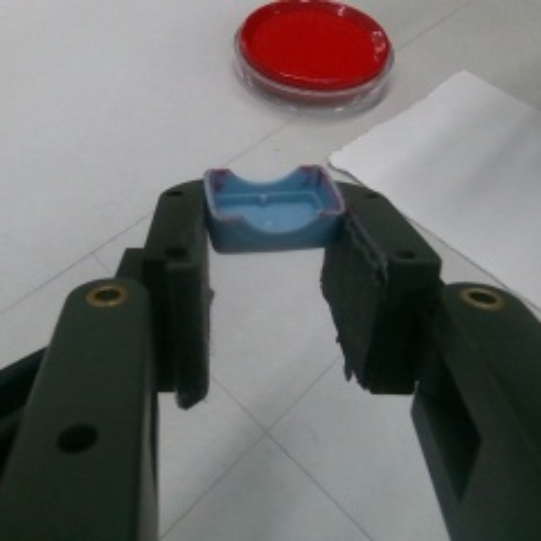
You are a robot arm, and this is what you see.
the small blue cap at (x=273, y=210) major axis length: 0.9 in
